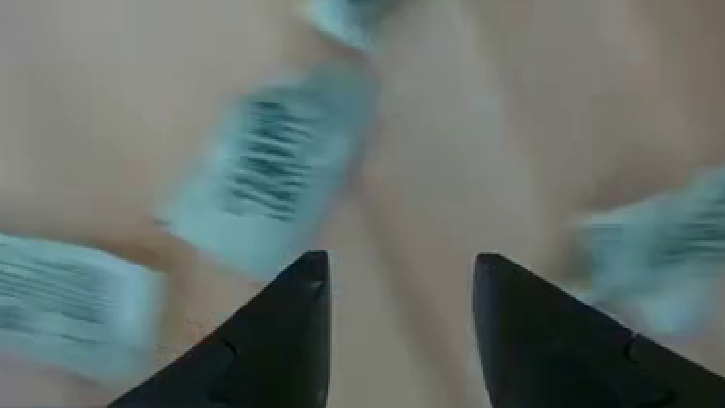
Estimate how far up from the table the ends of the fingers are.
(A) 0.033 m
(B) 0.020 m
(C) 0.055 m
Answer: C
